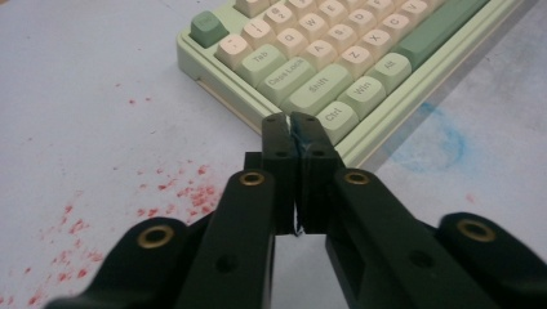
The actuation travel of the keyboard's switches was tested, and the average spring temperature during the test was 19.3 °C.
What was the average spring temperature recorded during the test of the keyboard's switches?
The average spring temperature recorded was 19.3 °C.
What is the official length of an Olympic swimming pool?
50 metres.
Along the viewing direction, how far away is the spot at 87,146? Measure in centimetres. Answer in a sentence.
The camera's distance to the spot at 87,146 comes out to 18.3 centimetres.
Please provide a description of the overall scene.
A black two-fingered gripper extends over a pale surface marked with red specks and a blue smudge. Beyond its fingertips lies part of a keyboard with a light green case and keys in green and cream tones.
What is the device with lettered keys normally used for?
Typing text and commands into a computer.
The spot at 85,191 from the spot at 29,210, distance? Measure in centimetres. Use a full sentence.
In the real scene, the spot at 85,191 and the spot at 29,210 are separated by 3.3 centimetres, point to point.
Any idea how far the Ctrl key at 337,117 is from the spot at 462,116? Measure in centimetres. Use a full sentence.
From the Ctrl key at 337,117 to the spot at 462,116 it is 8.5 centimetres.
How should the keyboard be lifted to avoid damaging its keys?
By its outer case, using gentle pressure.
